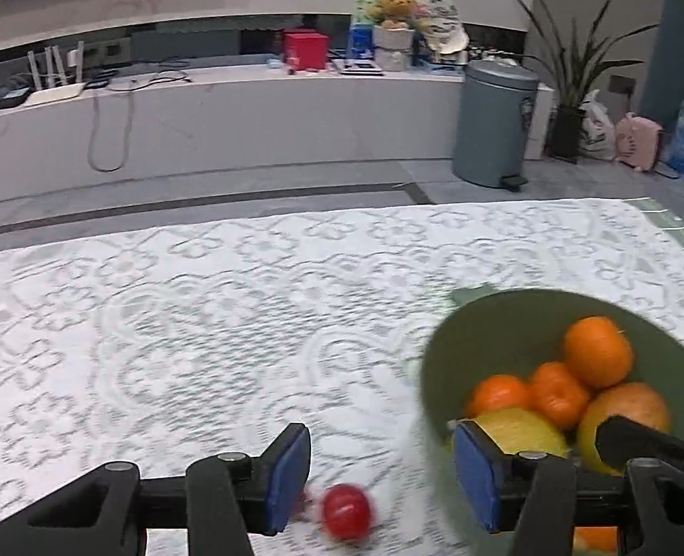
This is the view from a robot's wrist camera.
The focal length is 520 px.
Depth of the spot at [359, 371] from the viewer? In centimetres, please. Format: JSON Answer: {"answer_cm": 37.4}
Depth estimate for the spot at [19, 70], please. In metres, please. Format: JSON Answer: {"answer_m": 1.498}
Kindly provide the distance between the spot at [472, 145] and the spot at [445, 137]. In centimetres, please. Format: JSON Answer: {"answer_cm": 17.6}
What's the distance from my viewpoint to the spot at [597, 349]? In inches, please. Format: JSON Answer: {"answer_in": 11.5}
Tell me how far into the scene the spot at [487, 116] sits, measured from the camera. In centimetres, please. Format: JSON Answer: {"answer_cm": 159.5}
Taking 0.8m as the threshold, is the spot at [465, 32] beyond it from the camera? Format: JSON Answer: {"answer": true}
